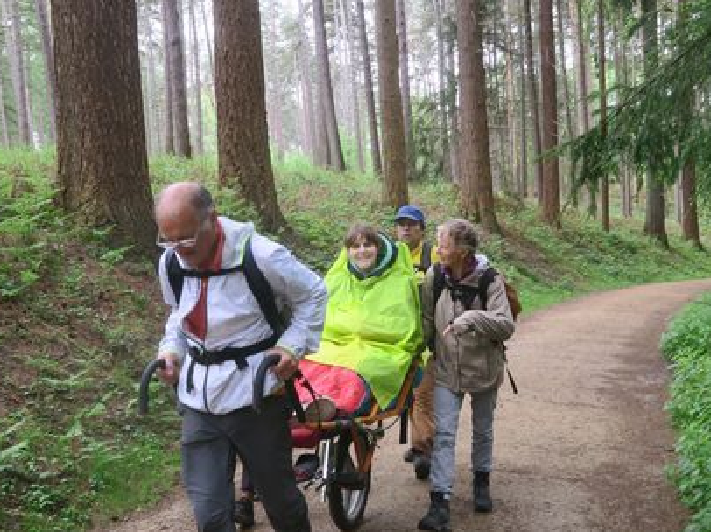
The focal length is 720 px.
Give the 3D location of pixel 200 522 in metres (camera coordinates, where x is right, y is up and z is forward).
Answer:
(-0.70, -1.16, 3.20)

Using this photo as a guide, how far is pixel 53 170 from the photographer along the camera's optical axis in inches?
426

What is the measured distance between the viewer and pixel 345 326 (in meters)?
4.46

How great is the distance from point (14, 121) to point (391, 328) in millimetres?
46990

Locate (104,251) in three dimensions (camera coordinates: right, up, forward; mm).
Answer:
(-2901, 164, 8416)

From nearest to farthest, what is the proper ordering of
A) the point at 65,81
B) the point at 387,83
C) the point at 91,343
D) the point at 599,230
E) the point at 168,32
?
the point at 91,343, the point at 65,81, the point at 387,83, the point at 168,32, the point at 599,230

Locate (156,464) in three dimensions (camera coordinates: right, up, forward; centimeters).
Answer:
(-158, -158, 568)

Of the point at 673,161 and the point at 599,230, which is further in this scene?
the point at 599,230

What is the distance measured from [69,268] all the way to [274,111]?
56968 millimetres

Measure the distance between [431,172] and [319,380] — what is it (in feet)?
72.4

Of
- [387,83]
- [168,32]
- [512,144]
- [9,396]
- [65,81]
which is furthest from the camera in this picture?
[512,144]

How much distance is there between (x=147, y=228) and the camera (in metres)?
8.95

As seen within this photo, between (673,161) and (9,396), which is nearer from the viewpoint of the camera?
(673,161)

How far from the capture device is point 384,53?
609 inches

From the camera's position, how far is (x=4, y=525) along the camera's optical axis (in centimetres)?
454

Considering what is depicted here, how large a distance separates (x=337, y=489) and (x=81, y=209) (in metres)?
5.79

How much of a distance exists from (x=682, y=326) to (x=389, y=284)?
7737 millimetres

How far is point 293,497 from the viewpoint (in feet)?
11.6

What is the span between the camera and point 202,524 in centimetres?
320

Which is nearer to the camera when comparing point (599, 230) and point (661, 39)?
point (661, 39)

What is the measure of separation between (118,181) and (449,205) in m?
13.1

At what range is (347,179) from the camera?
2174cm

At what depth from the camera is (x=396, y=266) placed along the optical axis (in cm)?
462
